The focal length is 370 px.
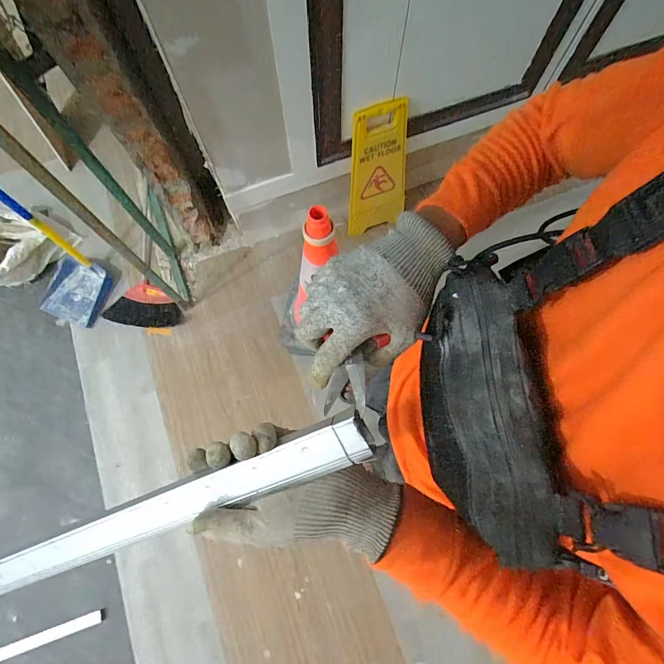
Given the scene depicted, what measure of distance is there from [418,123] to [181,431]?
160.4 centimetres

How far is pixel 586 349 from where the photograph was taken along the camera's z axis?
10.57 inches

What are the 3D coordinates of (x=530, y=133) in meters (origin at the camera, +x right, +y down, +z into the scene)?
(0.202, -0.202, 0.380)

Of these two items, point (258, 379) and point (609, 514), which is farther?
point (258, 379)

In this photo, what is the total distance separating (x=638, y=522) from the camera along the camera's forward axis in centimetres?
20.7

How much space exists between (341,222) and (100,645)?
6.731 ft

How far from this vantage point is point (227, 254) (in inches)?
73.05

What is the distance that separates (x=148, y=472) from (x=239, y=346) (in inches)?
27.61

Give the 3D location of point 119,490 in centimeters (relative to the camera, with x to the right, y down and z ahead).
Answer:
(-94.9, 70.5, 166.3)

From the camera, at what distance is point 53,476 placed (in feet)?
5.654

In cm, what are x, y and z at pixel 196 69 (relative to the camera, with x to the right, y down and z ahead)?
(-38.8, -75.2, 106.8)

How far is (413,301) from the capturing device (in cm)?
32.8

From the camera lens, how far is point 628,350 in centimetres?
23.2

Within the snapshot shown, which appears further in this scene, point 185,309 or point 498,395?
point 185,309

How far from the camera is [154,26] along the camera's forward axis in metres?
0.934

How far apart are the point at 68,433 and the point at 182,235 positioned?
110.7 centimetres

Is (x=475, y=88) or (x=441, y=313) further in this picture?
(x=475, y=88)

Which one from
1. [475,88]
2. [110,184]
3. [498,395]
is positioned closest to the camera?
[498,395]

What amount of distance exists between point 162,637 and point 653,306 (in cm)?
193.4

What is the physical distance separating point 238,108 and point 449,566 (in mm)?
1421

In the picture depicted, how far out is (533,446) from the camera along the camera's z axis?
0.888 ft

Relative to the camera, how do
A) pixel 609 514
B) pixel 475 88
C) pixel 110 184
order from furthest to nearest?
pixel 475 88, pixel 110 184, pixel 609 514

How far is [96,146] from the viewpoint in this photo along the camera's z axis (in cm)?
170.0
